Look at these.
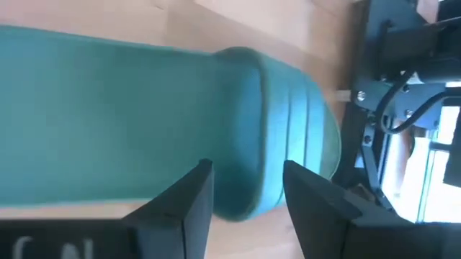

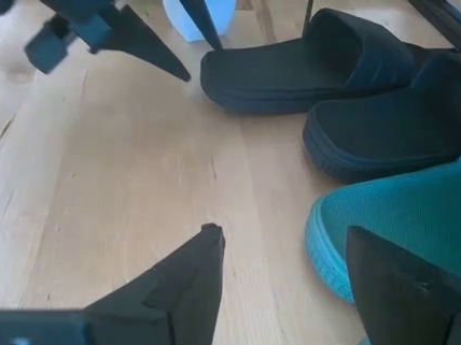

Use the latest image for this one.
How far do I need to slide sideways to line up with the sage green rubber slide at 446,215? That's 11.6 cm right.
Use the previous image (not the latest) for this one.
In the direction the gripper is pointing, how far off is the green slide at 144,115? 4.7 cm ahead.
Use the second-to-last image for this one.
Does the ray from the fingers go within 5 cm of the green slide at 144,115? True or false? false
